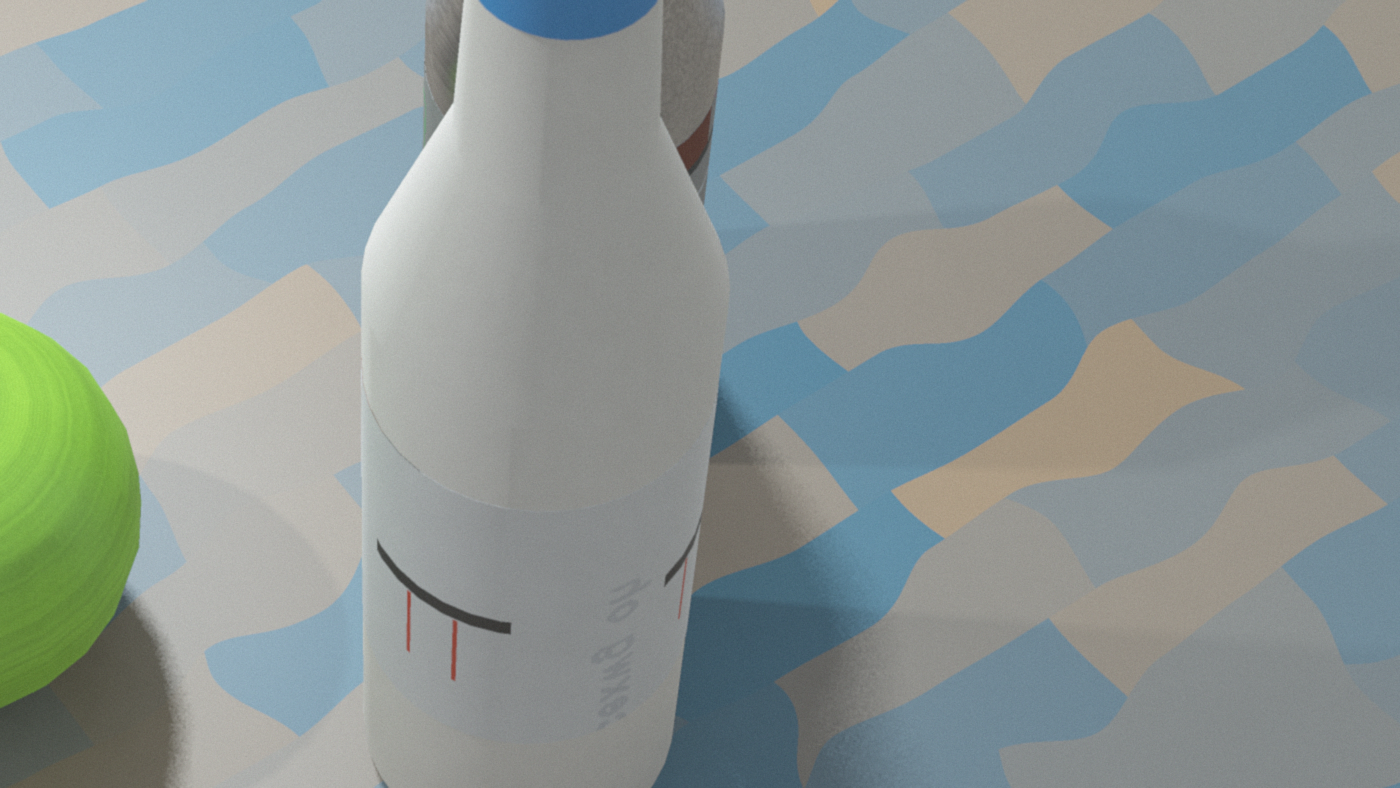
Depth-wise, of the spot at 1156,786 and the spot at 421,444, the nearer is the spot at 421,444.
In this image, the depth of the spot at 894,558 is roughly 73 cm.
Of the spot at 418,481 and the spot at 794,510, the one sitting further away is the spot at 794,510.
Seen from the camera, the spot at 523,744 lies at a depth of 65 cm.
